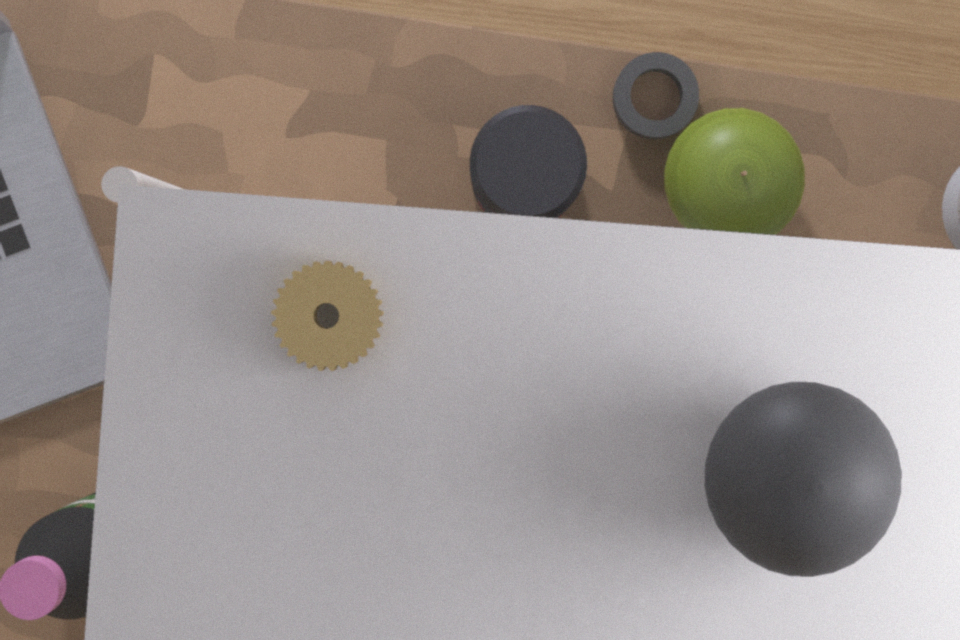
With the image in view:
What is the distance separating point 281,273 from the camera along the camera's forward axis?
27.71 inches

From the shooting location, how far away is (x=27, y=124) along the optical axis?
1.202 meters

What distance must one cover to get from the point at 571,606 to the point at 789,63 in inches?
59.25

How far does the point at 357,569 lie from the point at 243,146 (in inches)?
21.86

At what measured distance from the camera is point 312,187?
121.4 centimetres

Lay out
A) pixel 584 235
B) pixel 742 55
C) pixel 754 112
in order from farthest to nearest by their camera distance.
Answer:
pixel 742 55
pixel 754 112
pixel 584 235

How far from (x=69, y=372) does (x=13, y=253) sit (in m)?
0.081

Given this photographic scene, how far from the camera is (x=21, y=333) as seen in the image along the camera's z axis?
1.203 m

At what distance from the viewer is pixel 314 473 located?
70.4 cm

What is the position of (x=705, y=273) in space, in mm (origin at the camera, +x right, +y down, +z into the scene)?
(81, -17, 703)

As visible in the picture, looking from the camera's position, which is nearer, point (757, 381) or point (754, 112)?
point (757, 381)

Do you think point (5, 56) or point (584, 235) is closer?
point (584, 235)

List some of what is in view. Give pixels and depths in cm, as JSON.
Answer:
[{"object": "gear", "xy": [305, 308], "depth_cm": 69.0}]

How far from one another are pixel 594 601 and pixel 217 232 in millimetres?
190

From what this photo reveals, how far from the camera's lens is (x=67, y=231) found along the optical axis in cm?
120.2

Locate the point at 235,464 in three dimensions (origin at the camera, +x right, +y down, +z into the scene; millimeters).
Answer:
(-88, 52, 704)

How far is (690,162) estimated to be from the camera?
1.146 m

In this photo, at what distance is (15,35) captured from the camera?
1.207 meters
